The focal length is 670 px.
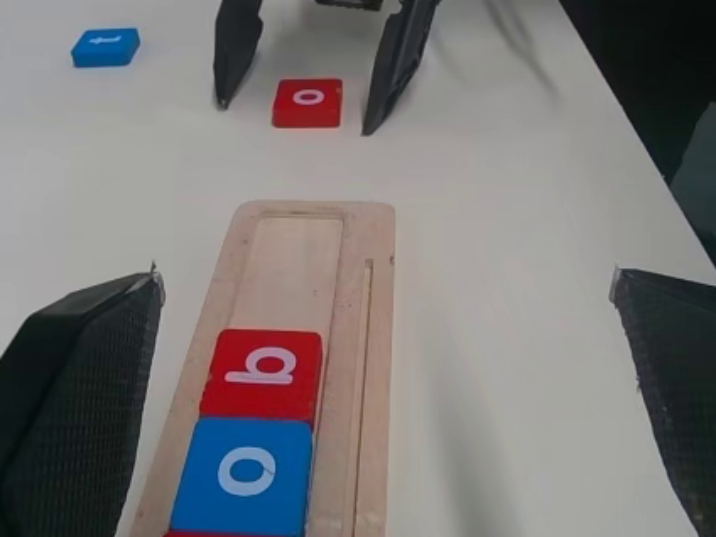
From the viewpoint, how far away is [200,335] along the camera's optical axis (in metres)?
0.204

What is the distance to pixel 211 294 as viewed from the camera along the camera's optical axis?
0.216 m

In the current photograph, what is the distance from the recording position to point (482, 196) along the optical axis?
259mm

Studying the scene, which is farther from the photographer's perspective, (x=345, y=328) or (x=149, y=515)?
(x=345, y=328)

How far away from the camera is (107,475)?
81 mm

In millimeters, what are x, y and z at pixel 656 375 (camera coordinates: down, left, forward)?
(15, -41, 94)

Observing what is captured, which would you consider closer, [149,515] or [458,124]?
[149,515]

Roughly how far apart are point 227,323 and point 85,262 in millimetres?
65

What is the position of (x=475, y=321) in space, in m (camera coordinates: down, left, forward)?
(0.016, -0.036, 0.212)

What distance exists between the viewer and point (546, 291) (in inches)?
8.71

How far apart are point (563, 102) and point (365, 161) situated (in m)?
0.104

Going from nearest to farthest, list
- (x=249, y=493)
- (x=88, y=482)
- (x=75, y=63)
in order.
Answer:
(x=88, y=482) < (x=249, y=493) < (x=75, y=63)

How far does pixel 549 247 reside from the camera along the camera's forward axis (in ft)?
0.779

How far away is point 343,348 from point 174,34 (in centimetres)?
25.6

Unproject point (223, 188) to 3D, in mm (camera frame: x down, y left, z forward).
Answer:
(-32, 53, 264)

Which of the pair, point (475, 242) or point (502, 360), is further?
point (475, 242)

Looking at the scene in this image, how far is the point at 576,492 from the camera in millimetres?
171

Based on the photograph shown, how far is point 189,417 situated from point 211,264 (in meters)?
0.065

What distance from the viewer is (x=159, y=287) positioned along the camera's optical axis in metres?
0.112

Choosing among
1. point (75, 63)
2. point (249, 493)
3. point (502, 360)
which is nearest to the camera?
point (249, 493)

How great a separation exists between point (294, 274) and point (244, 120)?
11.0 centimetres

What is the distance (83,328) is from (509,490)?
128 millimetres

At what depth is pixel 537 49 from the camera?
35.2 centimetres
